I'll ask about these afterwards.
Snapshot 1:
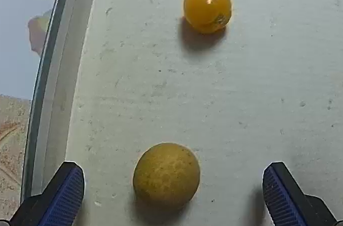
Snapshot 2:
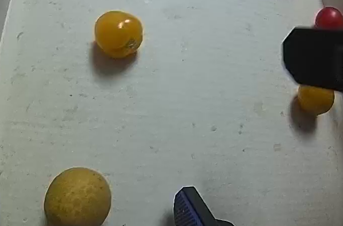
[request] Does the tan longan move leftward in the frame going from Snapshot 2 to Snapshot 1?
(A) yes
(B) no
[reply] (B) no
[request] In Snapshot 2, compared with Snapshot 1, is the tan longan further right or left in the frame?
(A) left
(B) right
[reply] (A) left
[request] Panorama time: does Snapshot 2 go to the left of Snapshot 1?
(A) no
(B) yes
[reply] (A) no
